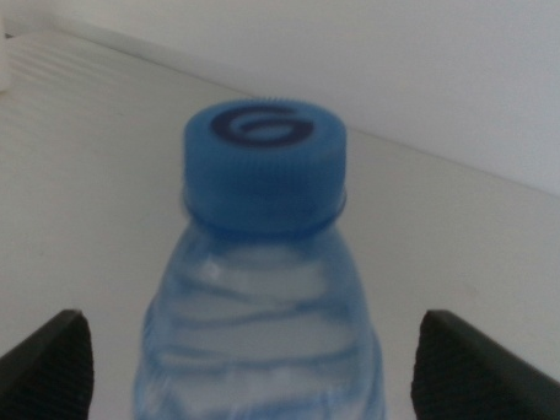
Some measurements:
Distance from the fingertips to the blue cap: 341 millimetres.
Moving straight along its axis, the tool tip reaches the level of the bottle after 137 millimetres.
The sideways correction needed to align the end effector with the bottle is 8 millimetres right.
